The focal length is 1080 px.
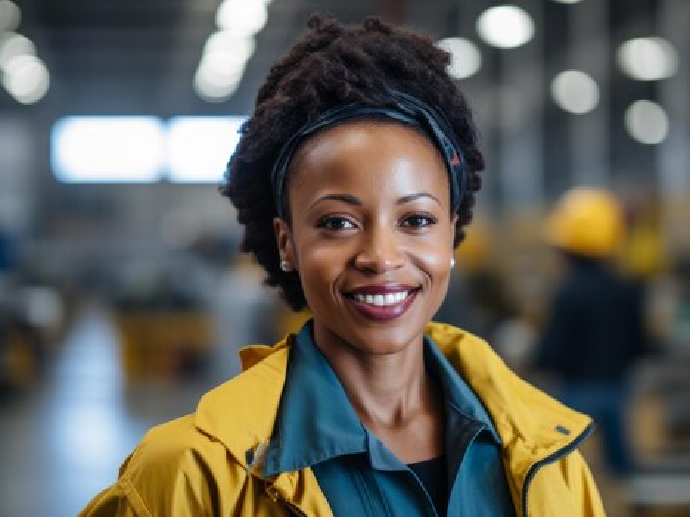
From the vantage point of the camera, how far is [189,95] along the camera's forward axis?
31.0 m

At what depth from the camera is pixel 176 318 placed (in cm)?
1426

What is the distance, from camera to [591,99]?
21.5 meters

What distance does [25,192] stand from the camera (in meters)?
34.9

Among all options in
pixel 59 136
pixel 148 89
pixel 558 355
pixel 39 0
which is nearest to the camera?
pixel 558 355

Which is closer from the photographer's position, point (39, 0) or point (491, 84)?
point (39, 0)

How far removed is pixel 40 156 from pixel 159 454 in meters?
32.6

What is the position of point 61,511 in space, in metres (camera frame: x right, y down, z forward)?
(-1.76, 1.57, 6.75)

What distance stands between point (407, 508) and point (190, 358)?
42.5 ft

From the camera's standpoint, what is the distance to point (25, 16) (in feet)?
62.1

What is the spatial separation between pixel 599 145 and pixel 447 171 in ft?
63.7

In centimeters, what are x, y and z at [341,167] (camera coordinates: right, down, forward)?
(-1, -13, 156)

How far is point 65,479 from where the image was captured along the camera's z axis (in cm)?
784

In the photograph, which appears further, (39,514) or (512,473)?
(39,514)

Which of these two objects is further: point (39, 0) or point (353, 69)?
point (39, 0)

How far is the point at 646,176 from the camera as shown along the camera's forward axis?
25791 millimetres

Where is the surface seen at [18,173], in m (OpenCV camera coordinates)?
(-10.73, -2.81, 35.84)

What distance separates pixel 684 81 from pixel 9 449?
374 inches

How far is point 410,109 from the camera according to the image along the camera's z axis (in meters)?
1.61

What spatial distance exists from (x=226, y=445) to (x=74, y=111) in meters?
31.5

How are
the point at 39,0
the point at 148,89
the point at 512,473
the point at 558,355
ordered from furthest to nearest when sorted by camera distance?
the point at 148,89 > the point at 39,0 > the point at 558,355 > the point at 512,473

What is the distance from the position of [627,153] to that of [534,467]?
2664 centimetres

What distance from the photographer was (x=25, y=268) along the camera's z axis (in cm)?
2516
